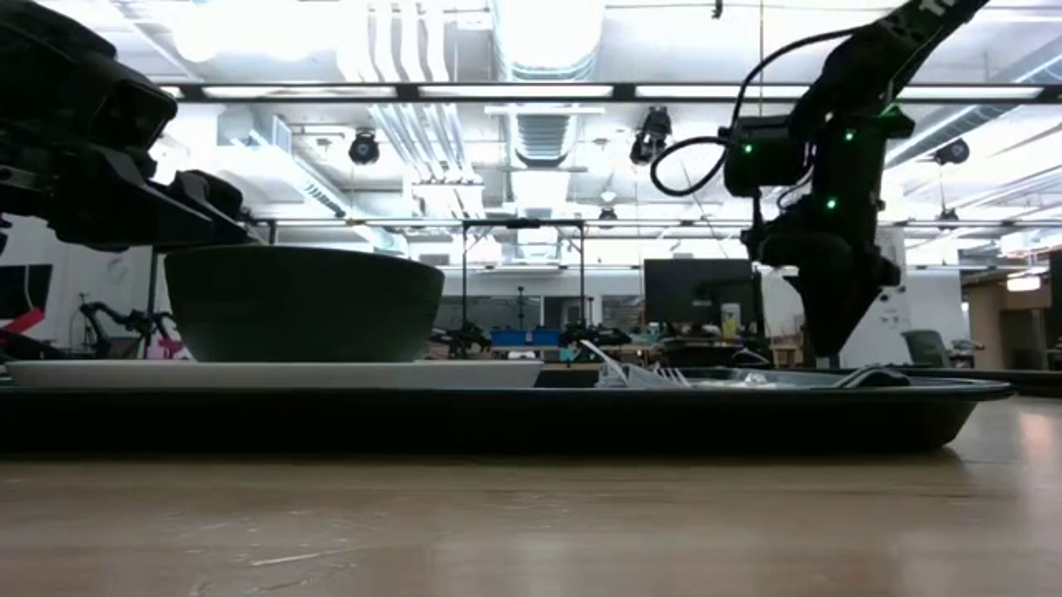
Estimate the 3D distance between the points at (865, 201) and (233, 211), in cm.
52.5
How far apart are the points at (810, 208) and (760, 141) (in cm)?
7.7
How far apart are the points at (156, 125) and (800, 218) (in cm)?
52.0
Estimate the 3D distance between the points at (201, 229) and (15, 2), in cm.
20.7
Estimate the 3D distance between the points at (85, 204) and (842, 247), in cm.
50.8
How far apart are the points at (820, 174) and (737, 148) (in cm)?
7.7
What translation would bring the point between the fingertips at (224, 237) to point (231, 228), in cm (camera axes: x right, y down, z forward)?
-0.2, -0.8, 1.0
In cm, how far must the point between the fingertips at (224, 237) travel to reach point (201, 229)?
1.6
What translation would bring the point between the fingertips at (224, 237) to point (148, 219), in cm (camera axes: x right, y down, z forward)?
-3.6, -0.9, -1.7
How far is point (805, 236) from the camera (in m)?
0.430
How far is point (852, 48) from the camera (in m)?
0.466
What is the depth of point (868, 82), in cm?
46.4
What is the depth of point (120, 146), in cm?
36.0
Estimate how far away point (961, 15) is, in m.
0.457
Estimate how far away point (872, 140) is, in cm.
46.5
